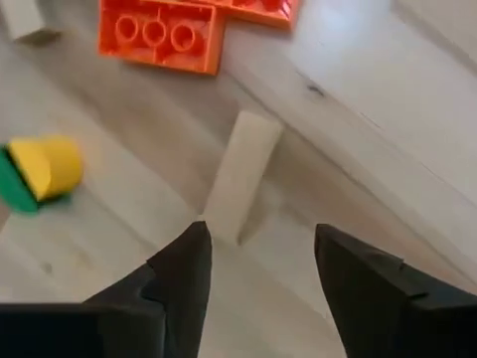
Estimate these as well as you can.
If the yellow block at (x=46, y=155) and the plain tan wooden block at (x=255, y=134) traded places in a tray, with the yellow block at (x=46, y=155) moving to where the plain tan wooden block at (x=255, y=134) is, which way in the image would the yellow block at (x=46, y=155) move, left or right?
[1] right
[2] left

[1] right

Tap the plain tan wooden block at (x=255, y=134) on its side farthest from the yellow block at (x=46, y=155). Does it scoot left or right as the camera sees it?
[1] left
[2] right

[1] left

